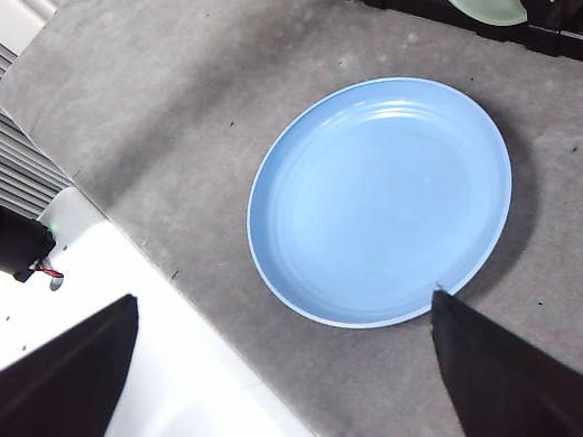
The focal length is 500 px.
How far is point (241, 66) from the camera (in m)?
0.536
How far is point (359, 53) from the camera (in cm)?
46.6
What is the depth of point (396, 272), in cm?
34.9
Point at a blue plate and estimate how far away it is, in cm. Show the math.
Position in the image: (379, 205)
Edges: (263, 279), (494, 125)
Span in pixels = √((494 − 263)² + (279 − 125)²) = 278 px
Physical span ≈ 19.6 cm
Depth = focal length × physical span ÷ span in pixels = 500 × 19.6 ÷ 278 = 35.3 cm
